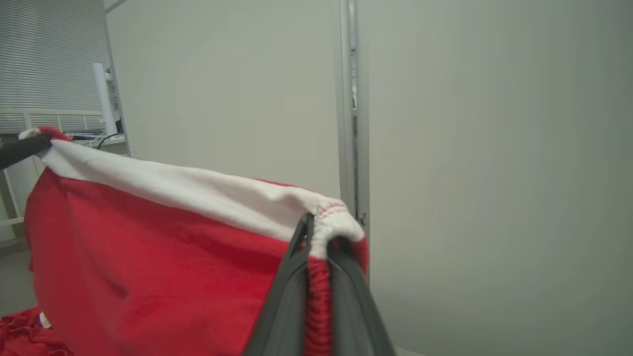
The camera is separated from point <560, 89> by 38.8 cm.
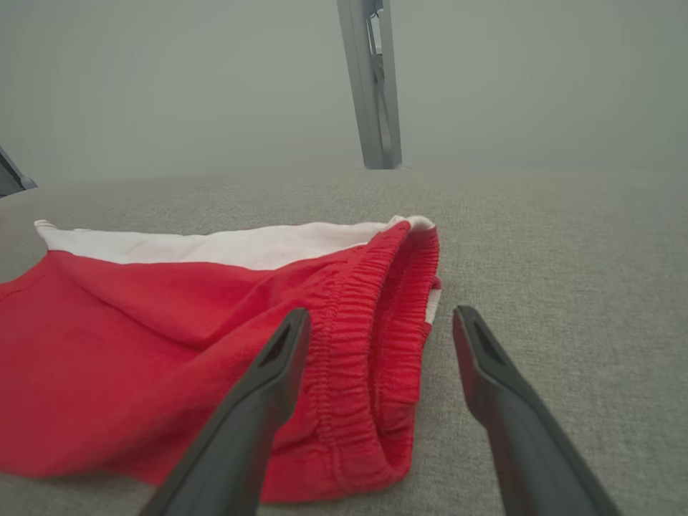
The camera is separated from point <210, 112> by 69.5 cm.
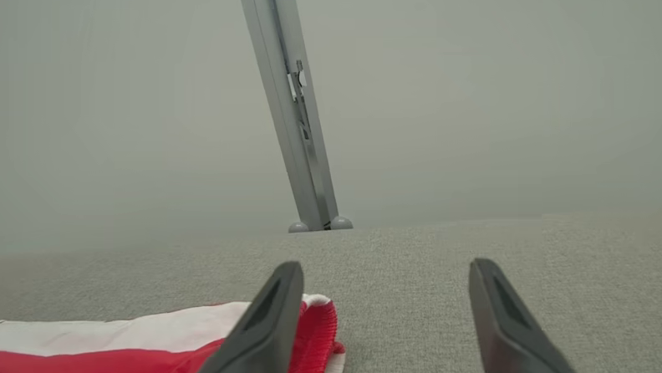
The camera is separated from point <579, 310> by 24.3 cm.
